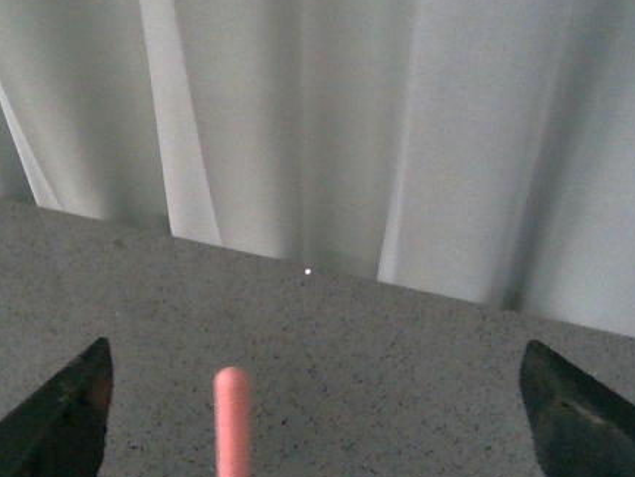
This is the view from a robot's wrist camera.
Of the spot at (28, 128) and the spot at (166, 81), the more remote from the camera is the spot at (28, 128).
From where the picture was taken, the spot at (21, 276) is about 18.9 inches away.
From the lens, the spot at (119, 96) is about 18.7 inches away.
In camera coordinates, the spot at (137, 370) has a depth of 16.0 inches.
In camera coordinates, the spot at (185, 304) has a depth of 18.0 inches.
